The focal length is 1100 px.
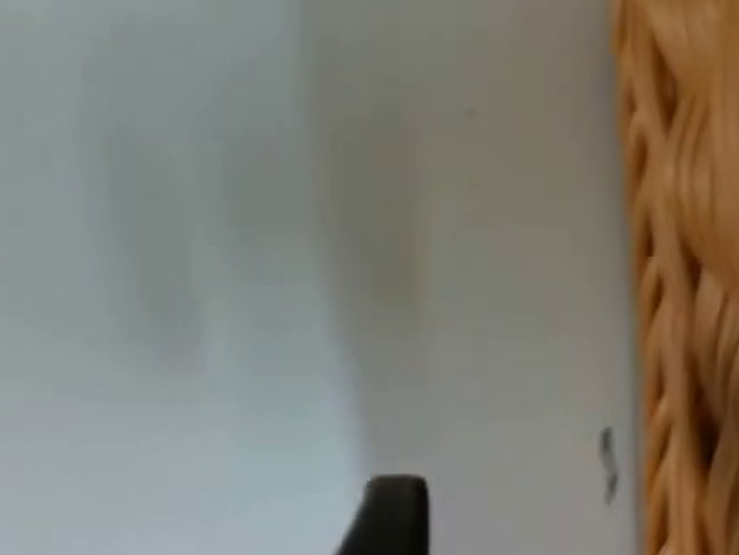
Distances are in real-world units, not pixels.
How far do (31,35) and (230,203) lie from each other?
0.032 m

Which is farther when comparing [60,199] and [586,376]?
[586,376]

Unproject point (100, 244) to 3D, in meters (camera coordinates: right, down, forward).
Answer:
(-0.035, -0.004, 0.146)

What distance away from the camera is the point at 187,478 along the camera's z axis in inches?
6.18

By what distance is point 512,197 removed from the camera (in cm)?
16.3

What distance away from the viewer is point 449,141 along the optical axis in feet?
0.518

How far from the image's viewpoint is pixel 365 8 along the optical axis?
0.491ft

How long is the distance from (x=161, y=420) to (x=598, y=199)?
7.2 centimetres

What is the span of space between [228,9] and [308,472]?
6.6 cm

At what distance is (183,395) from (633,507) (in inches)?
3.06

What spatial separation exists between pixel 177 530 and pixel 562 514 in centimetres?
6.1

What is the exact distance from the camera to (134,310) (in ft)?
0.489

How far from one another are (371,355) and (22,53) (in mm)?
63

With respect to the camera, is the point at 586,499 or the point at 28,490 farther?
the point at 586,499

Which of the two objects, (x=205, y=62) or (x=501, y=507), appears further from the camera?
(x=501, y=507)

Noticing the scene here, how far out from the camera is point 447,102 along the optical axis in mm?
157

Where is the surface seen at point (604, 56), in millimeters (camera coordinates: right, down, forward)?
(35, -33, 163)

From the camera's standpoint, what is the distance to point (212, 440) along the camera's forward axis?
15.7 cm

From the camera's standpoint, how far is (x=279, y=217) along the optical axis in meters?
0.152

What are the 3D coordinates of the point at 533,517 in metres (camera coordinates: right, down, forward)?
(0.026, 0.038, 0.177)

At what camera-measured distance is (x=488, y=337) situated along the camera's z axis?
0.549ft
